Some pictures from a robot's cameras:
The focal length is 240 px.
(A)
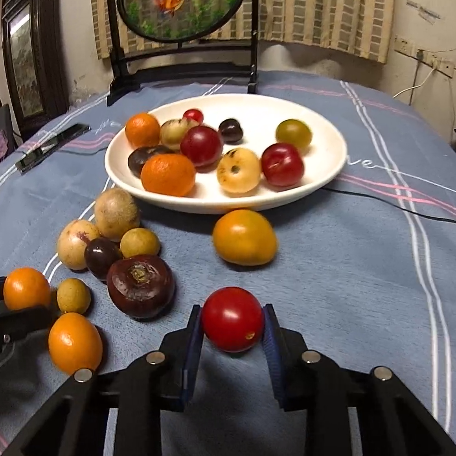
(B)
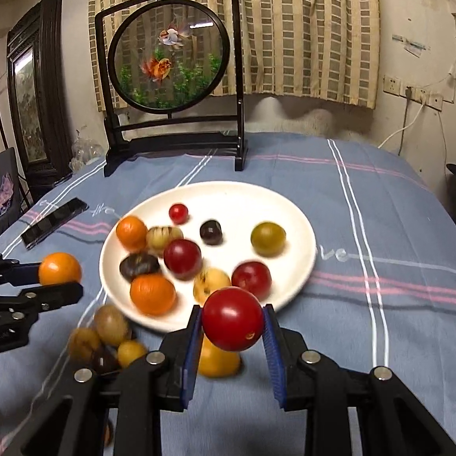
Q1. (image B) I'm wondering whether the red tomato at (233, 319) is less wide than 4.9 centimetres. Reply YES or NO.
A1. YES

